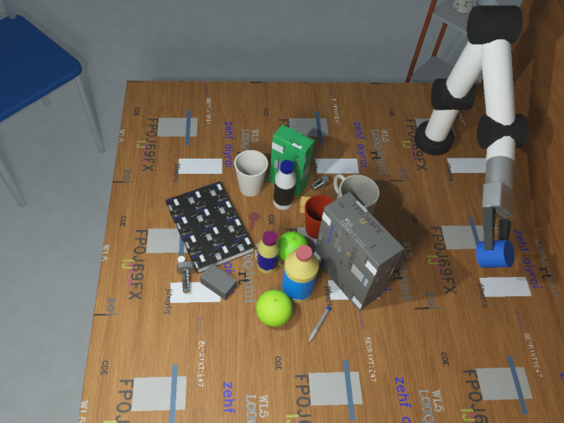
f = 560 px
**Question:** Compute the depth of the surface at x=215, y=251 in camera coordinates. I need it in cm. No need to be exact. Digits only.
**Answer:** 123

**Question:** please estimate depth for the cup @ x=315, y=213
I need it in cm. No need to be exact. Digits only.
**Answer:** 130

**Question:** Determine whether the block @ x=218, y=281 is positioned at a distance of less than 200 cm from the camera.
**Answer:** Yes.

**Question:** depth of the box @ x=293, y=152
I need it in cm. No need to be exact. Digits only.
**Answer:** 124

